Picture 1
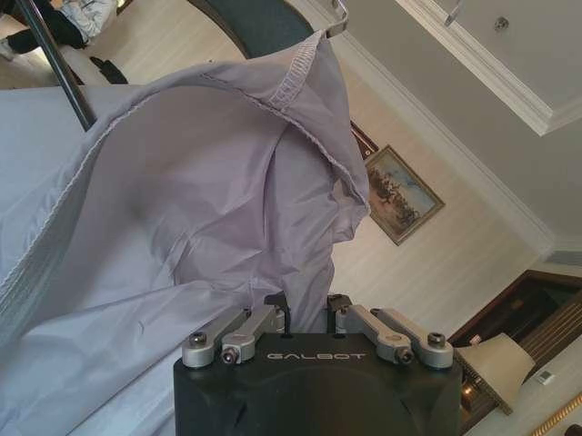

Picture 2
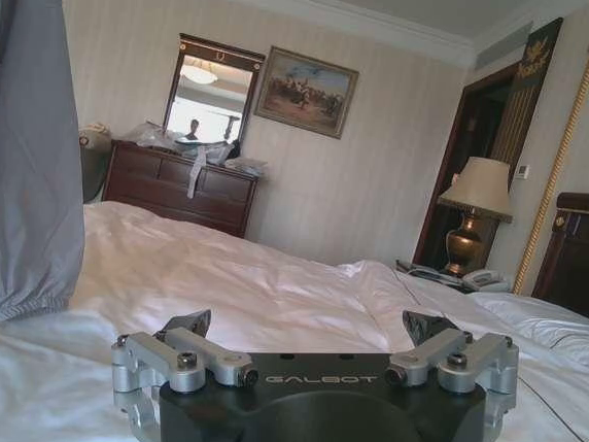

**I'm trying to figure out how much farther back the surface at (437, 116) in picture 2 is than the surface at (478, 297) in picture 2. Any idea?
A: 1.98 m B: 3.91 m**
A

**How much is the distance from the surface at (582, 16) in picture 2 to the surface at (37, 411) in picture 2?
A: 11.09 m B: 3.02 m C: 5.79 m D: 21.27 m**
B

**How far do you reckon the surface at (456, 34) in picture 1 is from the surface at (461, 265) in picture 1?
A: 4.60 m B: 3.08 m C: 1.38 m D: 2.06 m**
D

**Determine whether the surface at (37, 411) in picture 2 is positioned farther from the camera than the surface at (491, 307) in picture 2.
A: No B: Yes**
A

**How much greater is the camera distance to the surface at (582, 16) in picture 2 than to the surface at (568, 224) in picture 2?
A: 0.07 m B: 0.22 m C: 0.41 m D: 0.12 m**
C

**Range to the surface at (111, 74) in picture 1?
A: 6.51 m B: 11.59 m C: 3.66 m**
C

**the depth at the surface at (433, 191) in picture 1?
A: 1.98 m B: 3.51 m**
B

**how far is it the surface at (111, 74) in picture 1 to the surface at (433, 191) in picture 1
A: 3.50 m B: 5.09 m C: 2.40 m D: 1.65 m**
A

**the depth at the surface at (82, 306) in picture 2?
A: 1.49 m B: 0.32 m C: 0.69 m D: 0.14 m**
C

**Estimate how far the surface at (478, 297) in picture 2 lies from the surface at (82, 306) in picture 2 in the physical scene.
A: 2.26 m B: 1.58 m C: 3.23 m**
B

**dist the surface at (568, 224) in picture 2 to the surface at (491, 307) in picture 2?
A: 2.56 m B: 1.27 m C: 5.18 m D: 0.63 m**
D

